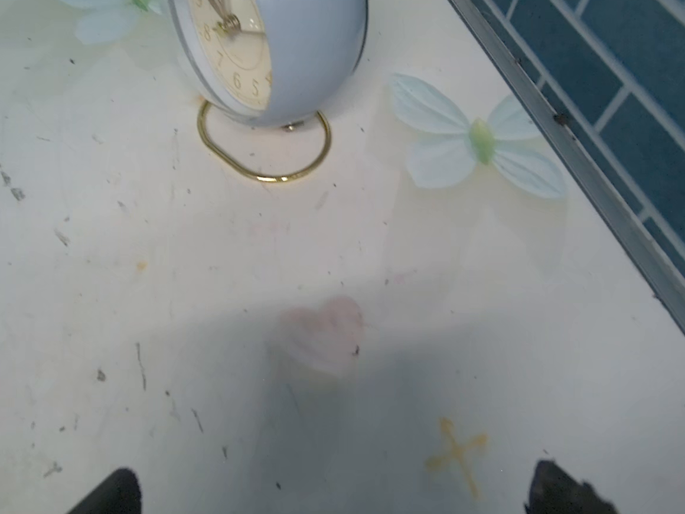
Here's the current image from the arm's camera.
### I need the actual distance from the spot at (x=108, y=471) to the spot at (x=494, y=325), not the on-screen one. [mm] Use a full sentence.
The Euclidean distance from the spot at (x=108, y=471) to the spot at (x=494, y=325) measures 161 mm.

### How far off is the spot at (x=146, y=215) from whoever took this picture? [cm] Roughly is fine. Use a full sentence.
Looking through the camera, the spot at (x=146, y=215) is about 19 cm away.

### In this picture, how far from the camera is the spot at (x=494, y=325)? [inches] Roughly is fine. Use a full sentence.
The spot at (x=494, y=325) lies at roughly 7 in from the camera.

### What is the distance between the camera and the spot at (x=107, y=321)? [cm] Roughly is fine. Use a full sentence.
The distance from the camera to the spot at (x=107, y=321) is 16 cm.

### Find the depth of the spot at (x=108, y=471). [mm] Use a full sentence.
The camera is separated from the spot at (x=108, y=471) by 138 mm.

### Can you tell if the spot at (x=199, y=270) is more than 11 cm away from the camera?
yes

